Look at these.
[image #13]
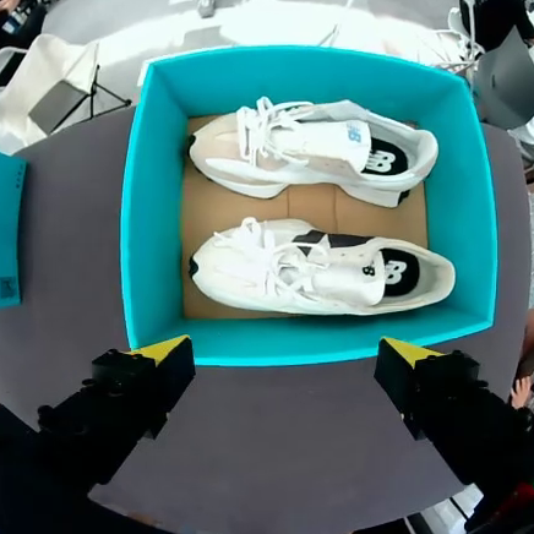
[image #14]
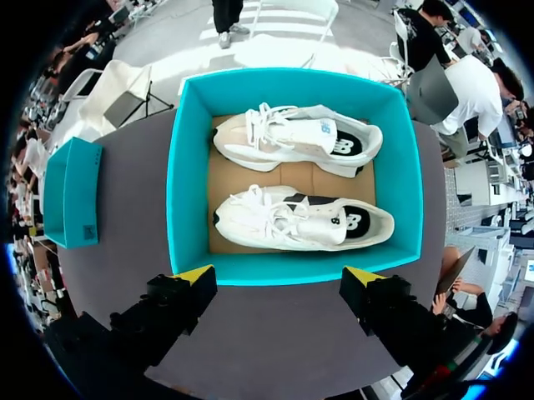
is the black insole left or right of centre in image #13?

right

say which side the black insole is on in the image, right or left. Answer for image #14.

right

